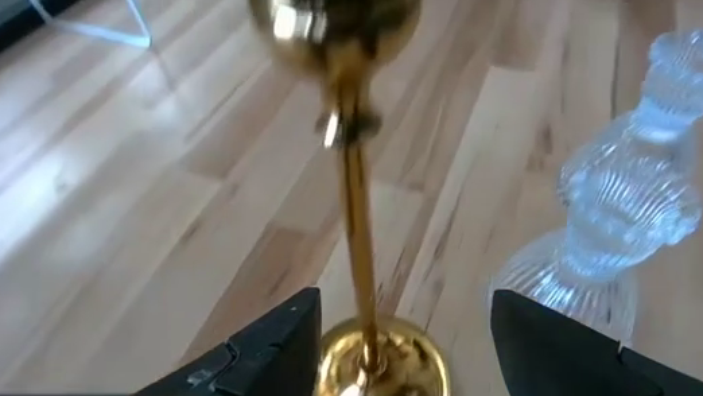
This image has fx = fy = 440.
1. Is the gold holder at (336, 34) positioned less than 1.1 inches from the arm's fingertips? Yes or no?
no
